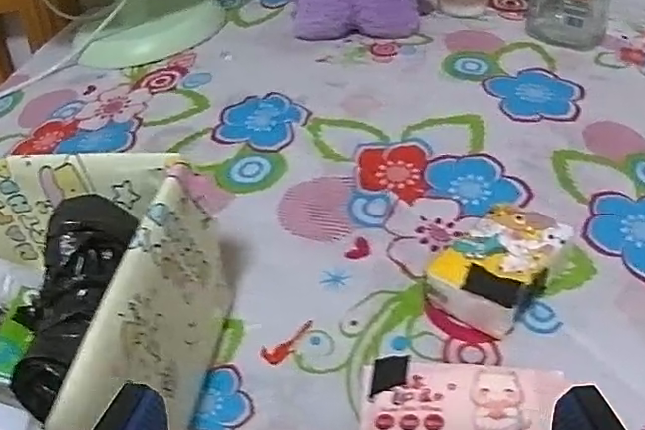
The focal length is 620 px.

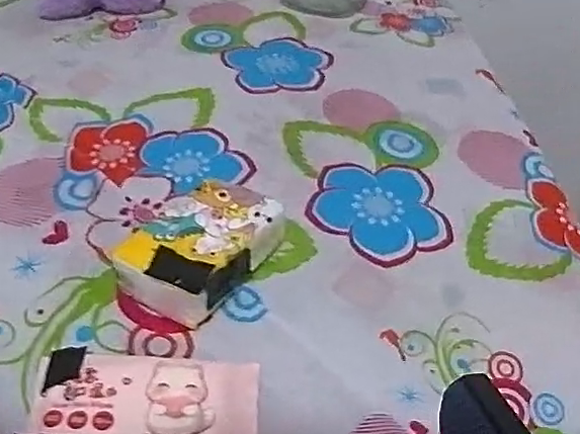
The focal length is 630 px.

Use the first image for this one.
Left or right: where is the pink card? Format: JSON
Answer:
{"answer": "right"}
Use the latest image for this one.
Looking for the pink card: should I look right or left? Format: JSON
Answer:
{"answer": "left"}
